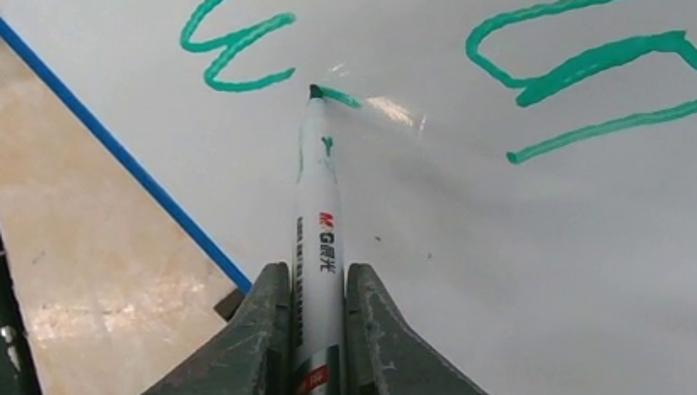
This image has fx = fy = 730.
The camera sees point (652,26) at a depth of 5.5 in.
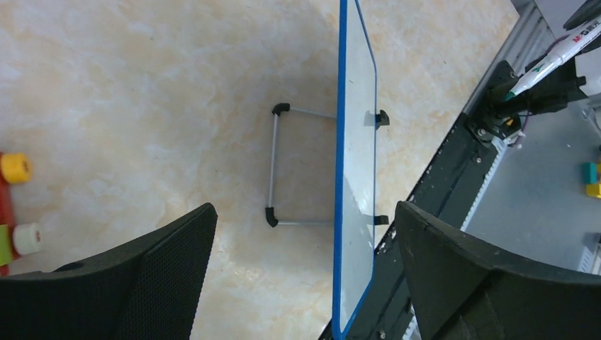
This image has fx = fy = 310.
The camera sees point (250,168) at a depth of 14.9 in.
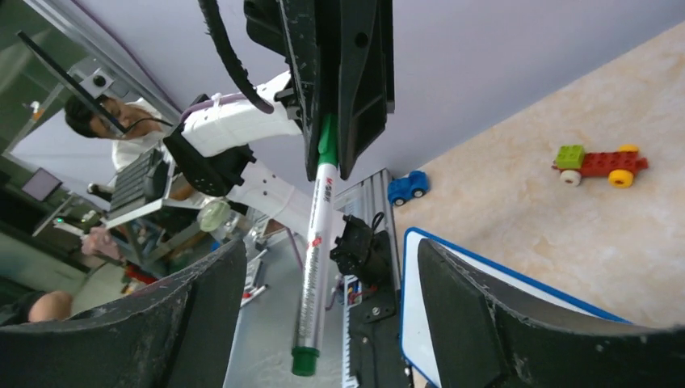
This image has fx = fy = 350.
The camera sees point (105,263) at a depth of 186.5 in.
